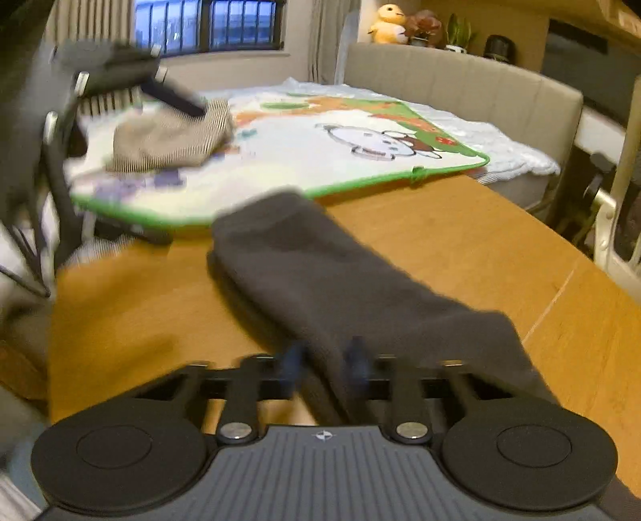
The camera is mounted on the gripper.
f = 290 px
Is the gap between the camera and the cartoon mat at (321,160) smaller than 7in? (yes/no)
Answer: No
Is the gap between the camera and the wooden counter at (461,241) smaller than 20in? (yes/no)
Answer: Yes
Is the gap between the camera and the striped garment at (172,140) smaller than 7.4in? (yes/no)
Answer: No
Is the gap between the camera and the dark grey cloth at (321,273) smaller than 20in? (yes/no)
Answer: Yes
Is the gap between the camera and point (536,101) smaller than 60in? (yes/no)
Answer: Yes
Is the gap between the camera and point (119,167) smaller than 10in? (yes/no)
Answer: No
